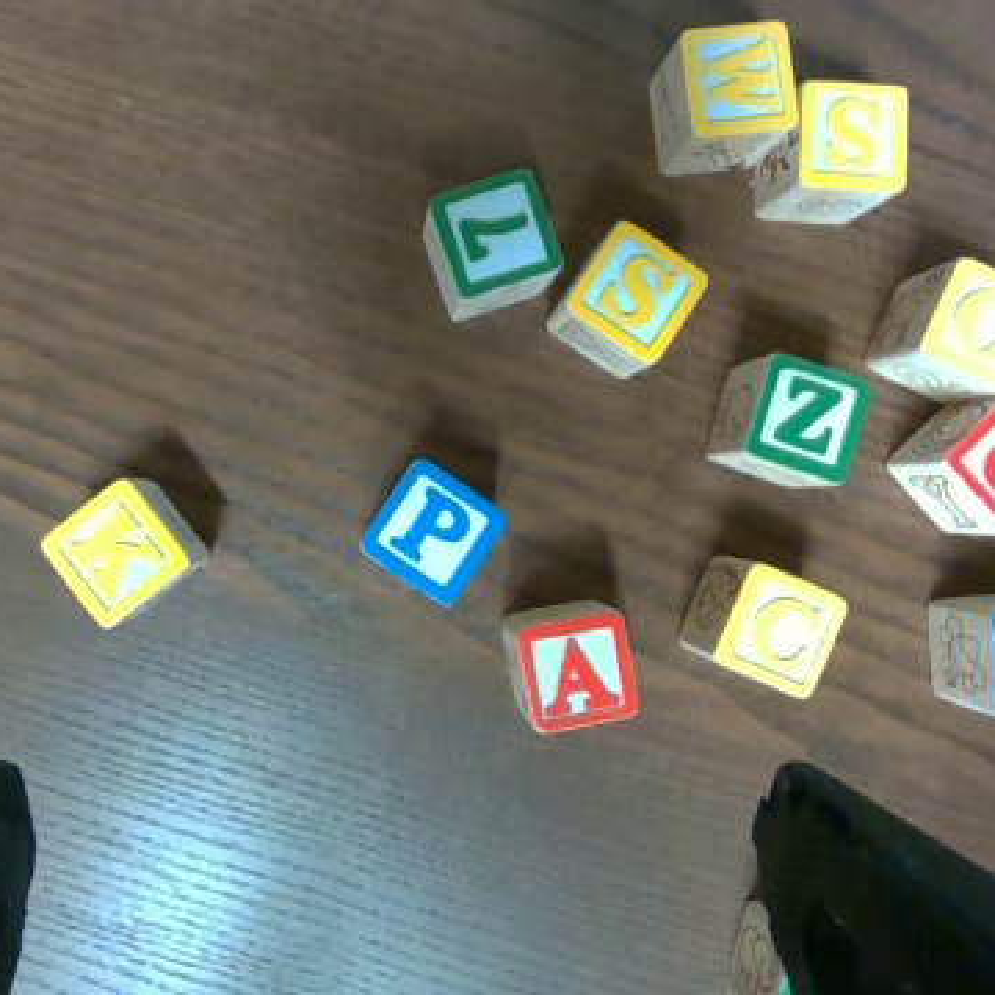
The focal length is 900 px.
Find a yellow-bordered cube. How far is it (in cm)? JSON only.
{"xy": [623, 308], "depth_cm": 24.5}
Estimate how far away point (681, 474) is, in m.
0.275
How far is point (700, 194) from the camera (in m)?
0.276
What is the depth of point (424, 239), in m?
0.268
